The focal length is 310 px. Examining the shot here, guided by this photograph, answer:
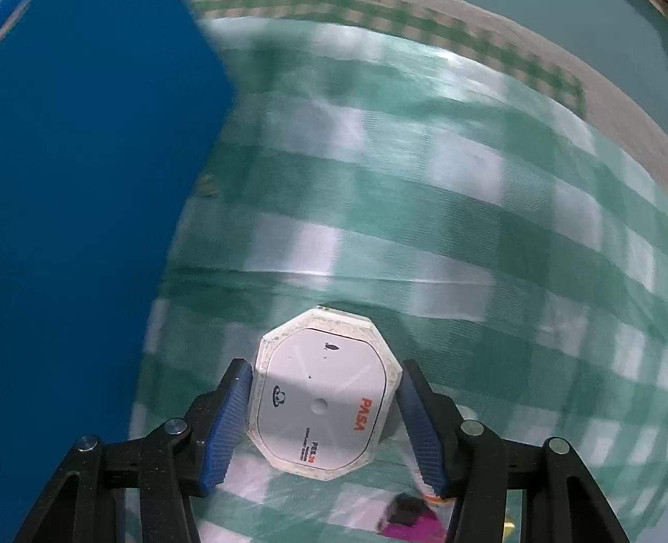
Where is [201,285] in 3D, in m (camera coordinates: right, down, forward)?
(-0.058, 0.006, 0.130)

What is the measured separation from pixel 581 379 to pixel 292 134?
192 millimetres

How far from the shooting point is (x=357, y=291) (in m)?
0.128

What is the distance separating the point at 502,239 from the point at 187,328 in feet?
0.485

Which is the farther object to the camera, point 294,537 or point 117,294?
point 294,537

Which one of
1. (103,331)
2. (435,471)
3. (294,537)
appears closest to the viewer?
(435,471)

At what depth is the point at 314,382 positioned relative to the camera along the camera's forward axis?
96mm

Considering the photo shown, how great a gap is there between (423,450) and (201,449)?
0.191ft

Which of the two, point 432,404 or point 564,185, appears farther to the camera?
point 564,185

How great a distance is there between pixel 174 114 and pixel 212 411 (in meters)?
0.104

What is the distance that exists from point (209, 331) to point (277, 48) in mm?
148

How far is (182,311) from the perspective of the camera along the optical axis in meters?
0.129

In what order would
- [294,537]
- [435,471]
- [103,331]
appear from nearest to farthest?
[435,471] → [103,331] → [294,537]

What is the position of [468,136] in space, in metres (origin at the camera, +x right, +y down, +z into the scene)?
(0.064, -0.065, 0.130)

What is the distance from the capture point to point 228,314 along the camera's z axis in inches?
5.07

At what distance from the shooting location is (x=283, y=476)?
124 mm

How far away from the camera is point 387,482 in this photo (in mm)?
122

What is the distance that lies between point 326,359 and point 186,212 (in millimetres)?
92

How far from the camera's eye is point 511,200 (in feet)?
0.420

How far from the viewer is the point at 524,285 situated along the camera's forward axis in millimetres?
126

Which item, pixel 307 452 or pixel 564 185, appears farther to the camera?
pixel 564 185

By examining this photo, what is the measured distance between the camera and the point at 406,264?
12.8cm

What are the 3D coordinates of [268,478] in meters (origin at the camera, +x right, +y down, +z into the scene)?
(-0.031, 0.099, 0.124)
